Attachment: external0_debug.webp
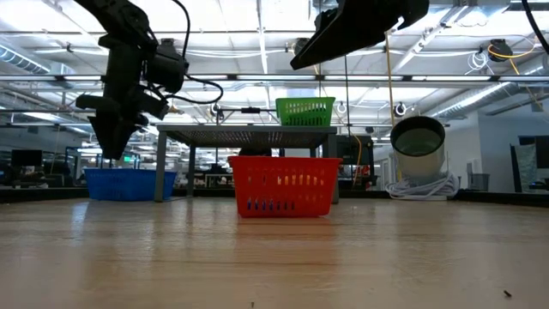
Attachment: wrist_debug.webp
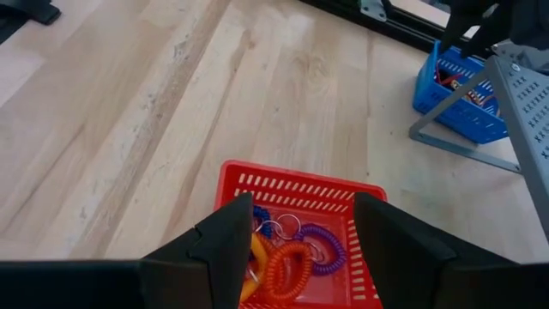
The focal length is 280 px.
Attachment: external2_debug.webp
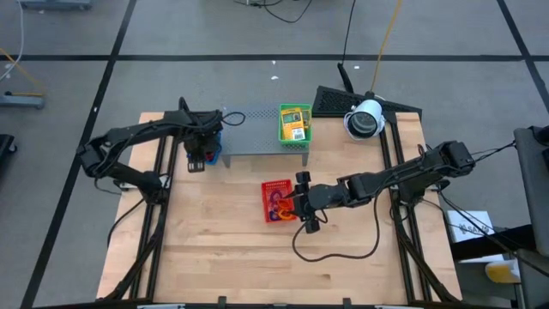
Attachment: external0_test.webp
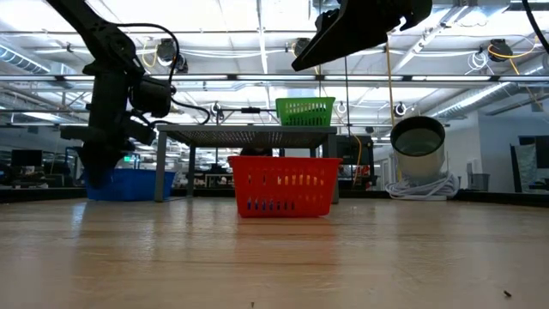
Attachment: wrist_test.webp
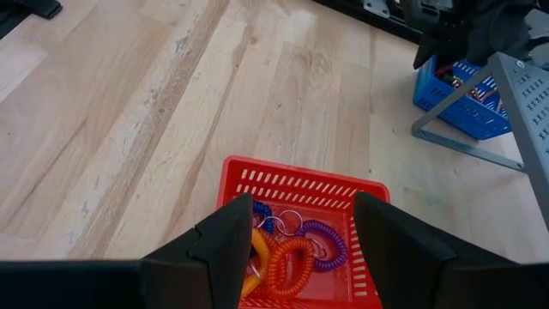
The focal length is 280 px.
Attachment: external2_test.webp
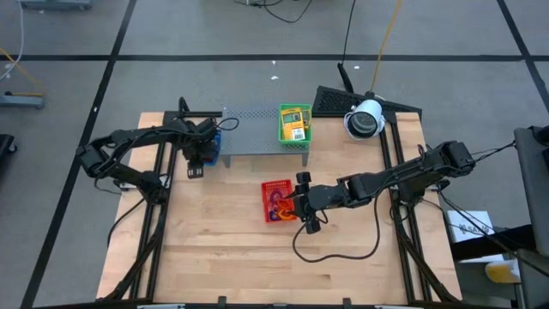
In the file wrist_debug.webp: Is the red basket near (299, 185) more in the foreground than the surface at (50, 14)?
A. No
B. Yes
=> B
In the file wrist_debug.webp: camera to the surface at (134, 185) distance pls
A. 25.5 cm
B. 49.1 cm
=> A
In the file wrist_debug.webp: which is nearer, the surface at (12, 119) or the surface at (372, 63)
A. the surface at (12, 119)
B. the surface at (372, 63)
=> A
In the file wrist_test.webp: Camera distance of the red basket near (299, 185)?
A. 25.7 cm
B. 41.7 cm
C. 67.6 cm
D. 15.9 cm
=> A
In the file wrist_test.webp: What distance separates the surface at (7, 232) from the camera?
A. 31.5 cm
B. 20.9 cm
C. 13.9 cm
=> B
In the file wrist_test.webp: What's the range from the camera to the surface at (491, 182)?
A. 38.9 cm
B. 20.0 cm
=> A
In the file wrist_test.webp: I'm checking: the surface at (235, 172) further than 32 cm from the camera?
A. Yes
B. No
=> B
